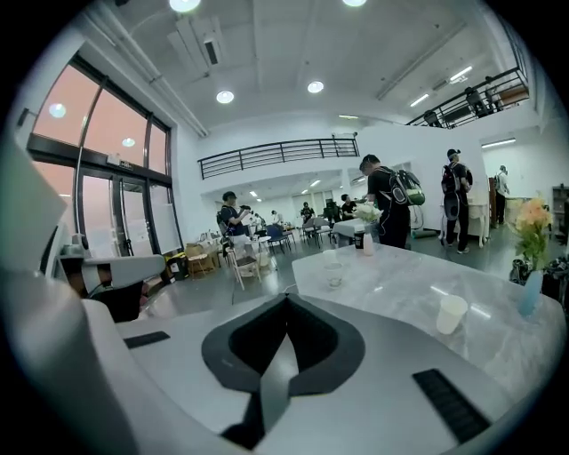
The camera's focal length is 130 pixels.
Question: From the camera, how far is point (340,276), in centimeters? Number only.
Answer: 49.8

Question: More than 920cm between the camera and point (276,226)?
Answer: No

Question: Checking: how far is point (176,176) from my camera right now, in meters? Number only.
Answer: 2.963

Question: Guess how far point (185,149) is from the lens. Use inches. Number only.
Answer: 128.0

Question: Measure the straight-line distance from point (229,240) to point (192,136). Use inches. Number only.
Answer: 173.8

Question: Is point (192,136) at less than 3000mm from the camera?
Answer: No

